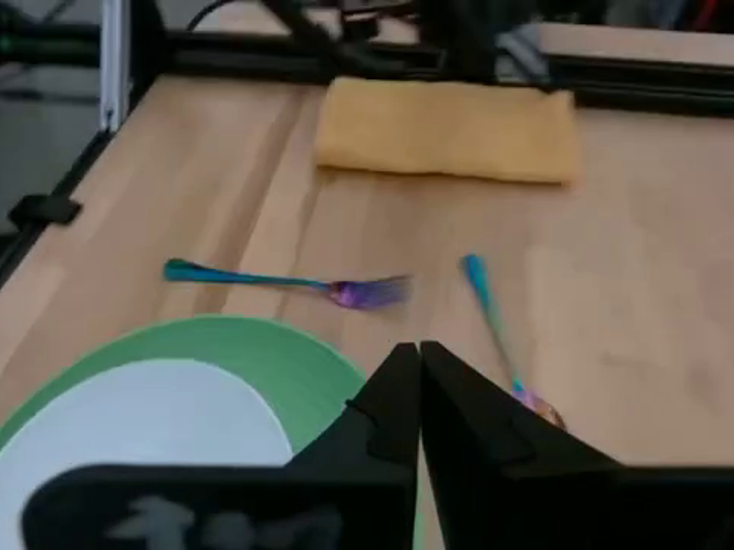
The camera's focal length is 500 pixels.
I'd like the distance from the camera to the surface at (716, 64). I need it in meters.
It's roughly 0.558 meters from the lens.

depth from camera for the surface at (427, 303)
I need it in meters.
Estimated at 0.380 meters.

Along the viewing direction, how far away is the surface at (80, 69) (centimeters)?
It's about 61.4 centimeters away.

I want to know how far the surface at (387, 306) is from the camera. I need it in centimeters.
The surface at (387, 306) sits about 37.9 centimeters away.

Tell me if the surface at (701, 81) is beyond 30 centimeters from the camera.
yes

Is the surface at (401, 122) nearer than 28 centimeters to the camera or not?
no

